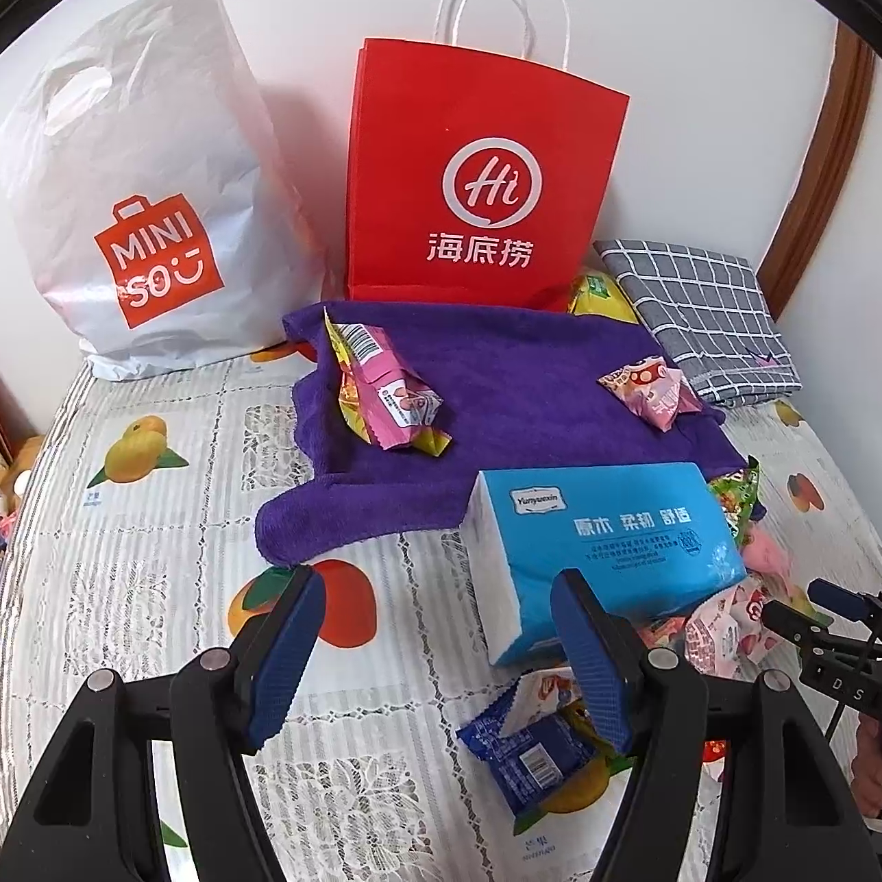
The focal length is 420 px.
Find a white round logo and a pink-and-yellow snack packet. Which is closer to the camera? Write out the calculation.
White round logo: at (497, 178), depth ≈ 28.1 cm
Pink-and-yellow snack packet: at (386, 403), depth ≈ 22.7 cm
Comparison: 22.7 < 28.1
Closer to the camera: pink-and-yellow snack packet
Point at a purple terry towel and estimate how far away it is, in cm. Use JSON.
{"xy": [515, 375], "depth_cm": 36.0}
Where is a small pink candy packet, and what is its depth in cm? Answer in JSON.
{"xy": [656, 391], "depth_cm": 32.0}
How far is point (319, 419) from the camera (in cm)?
25.3
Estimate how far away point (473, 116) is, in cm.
23.6
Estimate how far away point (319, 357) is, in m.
0.296
